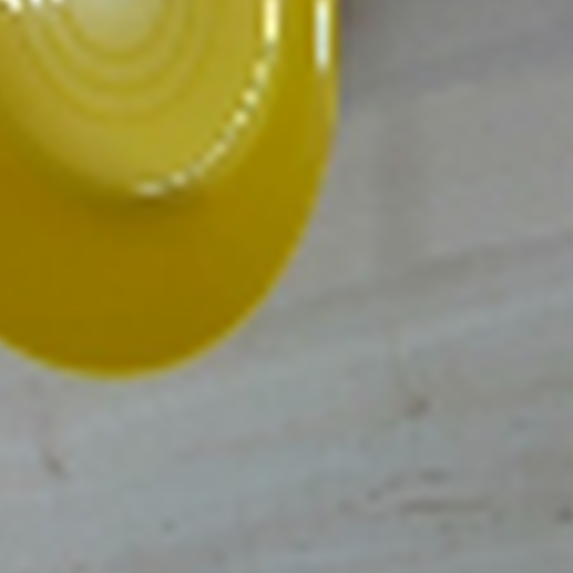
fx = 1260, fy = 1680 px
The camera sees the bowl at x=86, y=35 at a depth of 34.1cm.
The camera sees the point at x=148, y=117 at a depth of 34.5cm.
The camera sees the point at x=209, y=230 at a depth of 33.7cm.
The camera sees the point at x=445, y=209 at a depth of 36.1cm.
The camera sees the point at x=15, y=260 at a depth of 33.1cm.
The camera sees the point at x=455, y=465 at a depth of 38.5cm.
